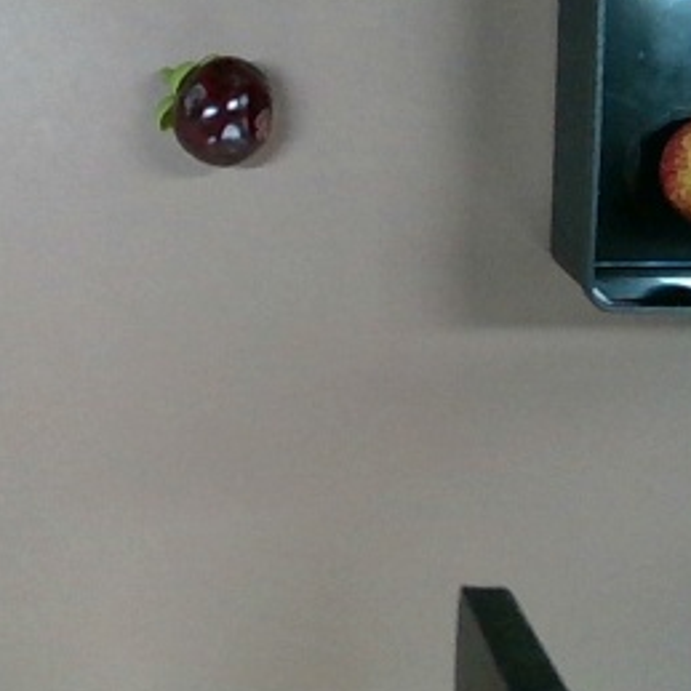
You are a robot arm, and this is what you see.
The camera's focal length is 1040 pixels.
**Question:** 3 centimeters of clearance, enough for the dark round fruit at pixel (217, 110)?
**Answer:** No

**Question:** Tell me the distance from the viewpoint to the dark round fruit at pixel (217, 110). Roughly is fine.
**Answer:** 57 centimeters

